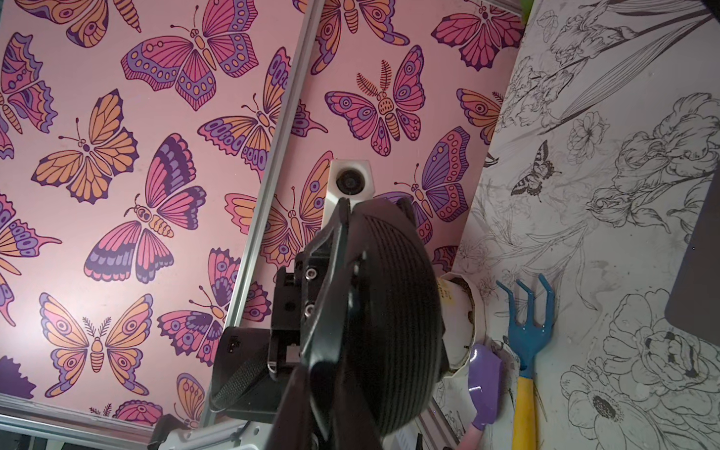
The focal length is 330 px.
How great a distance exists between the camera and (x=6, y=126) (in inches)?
21.36

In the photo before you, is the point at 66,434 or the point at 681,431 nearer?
the point at 681,431

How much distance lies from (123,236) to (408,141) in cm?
60.5

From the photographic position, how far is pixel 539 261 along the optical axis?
1.608 feet

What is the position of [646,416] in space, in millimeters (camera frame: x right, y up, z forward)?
(250, -156, 343)

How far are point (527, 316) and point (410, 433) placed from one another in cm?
34.8

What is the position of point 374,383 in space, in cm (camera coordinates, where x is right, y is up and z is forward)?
(0.3, -4.0, 9.5)

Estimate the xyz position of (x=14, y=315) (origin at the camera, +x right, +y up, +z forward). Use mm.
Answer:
(-698, -172, 609)

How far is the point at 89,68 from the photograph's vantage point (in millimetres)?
550

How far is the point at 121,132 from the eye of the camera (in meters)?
0.583

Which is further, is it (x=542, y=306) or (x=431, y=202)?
(x=431, y=202)

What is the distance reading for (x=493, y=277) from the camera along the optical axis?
56.7 cm

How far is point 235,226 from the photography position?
0.658 metres

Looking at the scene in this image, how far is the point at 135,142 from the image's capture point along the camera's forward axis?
59.1 centimetres

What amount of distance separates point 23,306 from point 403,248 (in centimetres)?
86.7

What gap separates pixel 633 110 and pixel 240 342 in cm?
47.3

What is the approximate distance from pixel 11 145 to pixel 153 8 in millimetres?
367

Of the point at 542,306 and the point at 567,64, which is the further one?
the point at 567,64

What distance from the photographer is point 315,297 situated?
0.596 feet

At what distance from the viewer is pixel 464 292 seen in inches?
23.55

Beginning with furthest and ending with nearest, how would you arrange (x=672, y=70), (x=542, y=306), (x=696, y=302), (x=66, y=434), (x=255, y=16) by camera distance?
(x=66, y=434) > (x=255, y=16) > (x=542, y=306) > (x=672, y=70) > (x=696, y=302)

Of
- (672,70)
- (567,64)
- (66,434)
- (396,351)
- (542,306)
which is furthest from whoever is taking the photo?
(66,434)

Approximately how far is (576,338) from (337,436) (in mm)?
426
